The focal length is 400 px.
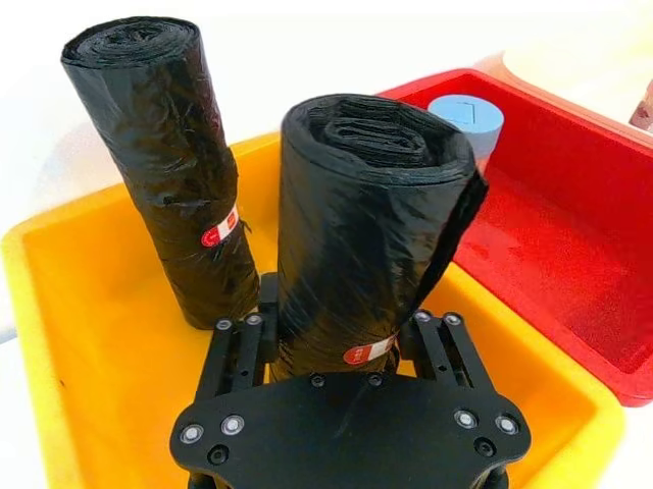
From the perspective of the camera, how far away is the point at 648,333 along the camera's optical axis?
0.246 m

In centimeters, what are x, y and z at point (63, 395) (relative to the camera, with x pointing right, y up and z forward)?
(-10.0, -5.7, 15.2)

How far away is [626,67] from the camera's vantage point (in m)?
0.540

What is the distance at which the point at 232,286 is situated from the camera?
0.221 m

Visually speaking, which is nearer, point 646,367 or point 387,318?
point 387,318

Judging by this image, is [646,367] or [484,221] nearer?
[646,367]

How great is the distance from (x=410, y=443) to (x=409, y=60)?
29.4 cm

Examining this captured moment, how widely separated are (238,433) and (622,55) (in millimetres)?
656

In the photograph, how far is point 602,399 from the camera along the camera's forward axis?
0.149m

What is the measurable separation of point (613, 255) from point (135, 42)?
0.325 meters

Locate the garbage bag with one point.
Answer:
[367, 225]

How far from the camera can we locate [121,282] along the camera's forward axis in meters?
0.257

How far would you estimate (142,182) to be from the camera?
160mm

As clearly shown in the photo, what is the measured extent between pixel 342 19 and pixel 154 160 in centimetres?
17.1

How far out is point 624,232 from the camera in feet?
0.942

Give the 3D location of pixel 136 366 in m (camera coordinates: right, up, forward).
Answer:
(-0.108, -0.069, 0.228)

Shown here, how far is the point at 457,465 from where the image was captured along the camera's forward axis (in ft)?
0.305

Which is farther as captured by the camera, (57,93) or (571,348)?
(57,93)
